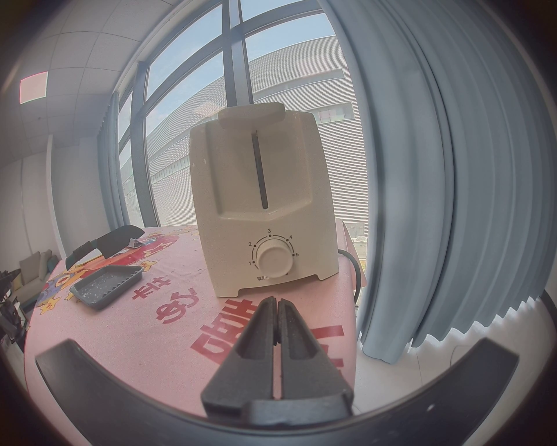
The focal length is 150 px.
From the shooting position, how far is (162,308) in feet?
0.393

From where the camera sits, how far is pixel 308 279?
0.152 meters

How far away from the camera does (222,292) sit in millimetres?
134

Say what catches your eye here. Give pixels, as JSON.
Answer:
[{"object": "sofa", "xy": [27, 268]}]

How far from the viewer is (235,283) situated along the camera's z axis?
0.131 meters

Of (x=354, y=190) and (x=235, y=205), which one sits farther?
(x=354, y=190)

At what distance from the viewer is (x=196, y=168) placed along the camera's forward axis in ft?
0.363

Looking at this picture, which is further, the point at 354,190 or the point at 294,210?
the point at 354,190

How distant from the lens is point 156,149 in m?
1.120

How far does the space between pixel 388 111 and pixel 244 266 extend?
0.558 meters

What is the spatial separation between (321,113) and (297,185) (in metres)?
0.654

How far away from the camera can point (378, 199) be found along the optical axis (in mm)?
450

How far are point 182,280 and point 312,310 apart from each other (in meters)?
0.169

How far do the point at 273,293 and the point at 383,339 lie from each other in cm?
79.5

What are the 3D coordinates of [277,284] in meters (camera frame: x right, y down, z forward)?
(-0.001, 0.065, 0.150)

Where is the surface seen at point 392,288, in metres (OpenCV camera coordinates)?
(0.434, 0.254, 0.465)

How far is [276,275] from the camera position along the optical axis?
12.1cm

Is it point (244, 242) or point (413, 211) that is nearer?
point (244, 242)
